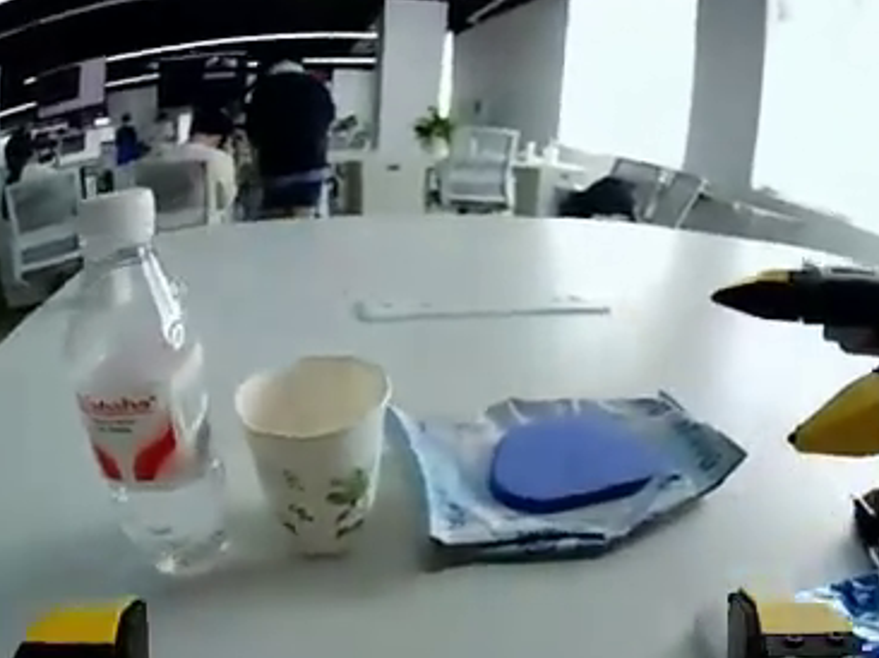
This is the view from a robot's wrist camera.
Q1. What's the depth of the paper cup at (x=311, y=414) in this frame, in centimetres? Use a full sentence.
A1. The paper cup at (x=311, y=414) has a depth from the camera of 25.5 centimetres.

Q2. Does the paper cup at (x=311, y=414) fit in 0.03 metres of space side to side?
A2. No

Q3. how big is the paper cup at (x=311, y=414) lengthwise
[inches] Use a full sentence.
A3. The length of the paper cup at (x=311, y=414) is about 3.5 inches.

